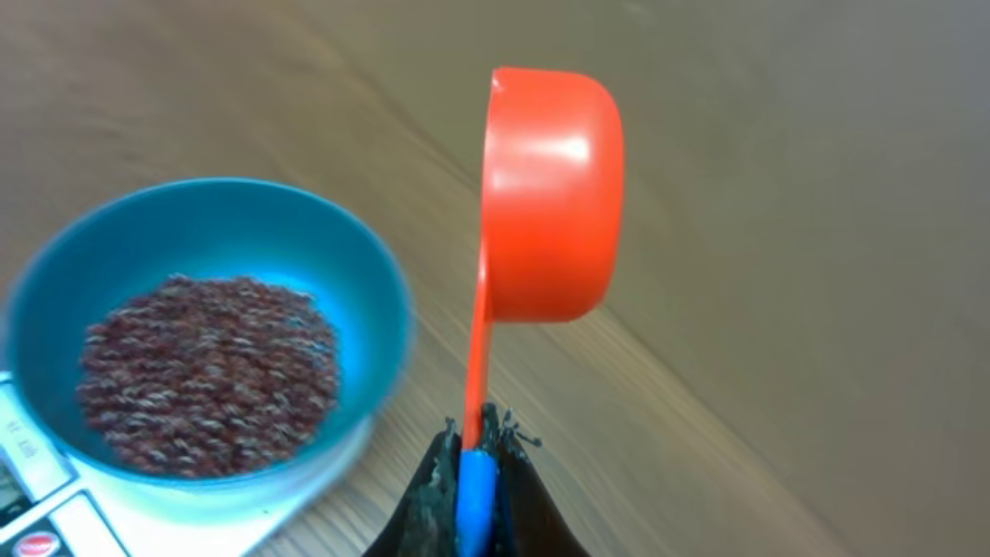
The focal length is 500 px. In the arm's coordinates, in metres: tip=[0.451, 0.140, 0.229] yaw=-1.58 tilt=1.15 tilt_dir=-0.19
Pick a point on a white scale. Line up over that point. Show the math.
White scale: at (90, 515)
Where the gripper would land: below the image
Gap right in the image: about -0.118 m
Gap up in the image: about 0.028 m
Image right, in the arm's axes = (cos(yaw), sin(yaw)) = (cos(-1.58), sin(-1.58)) = (-0.009, -1.000)
Image up, in the arm's axes = (-sin(yaw), cos(yaw)) = (1.000, -0.009)
Move = gap right * image right + gap up * image up = -0.118 * (-0.009, -1.000) + 0.028 * (1.000, -0.009) = (0.029, 0.118) m
Goal = tip + move = (0.451, 0.140) + (0.029, 0.118) = (0.480, 0.258) m
Length of the move = sqrt(0.029^2 + 0.118^2) = 0.122 m
Lined up before moving (within 0.02 m)? 0.122 >= 0.02, so no
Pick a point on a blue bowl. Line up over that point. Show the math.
Blue bowl: at (211, 226)
Where the gripper would land: below the image
Gap right in the image: about -0.112 m
Gap up in the image: about 0.172 m
Image right, in the arm's axes = (cos(yaw), sin(yaw)) = (cos(-1.58), sin(-1.58)) = (-0.009, -1.000)
Image up, in the arm's axes = (-sin(yaw), cos(yaw)) = (1.000, -0.009)
Move = gap right * image right + gap up * image up = -0.112 * (-0.009, -1.000) + 0.172 * (1.000, -0.009) = (0.173, 0.110) m
Goal = tip + move = (0.451, 0.140) + (0.173, 0.110) = (0.624, 0.250) m
Length of the move = sqrt(0.173^2 + 0.110^2) = 0.205 m
Lined up before moving (within 0.02 m)? 0.205 >= 0.02, so no
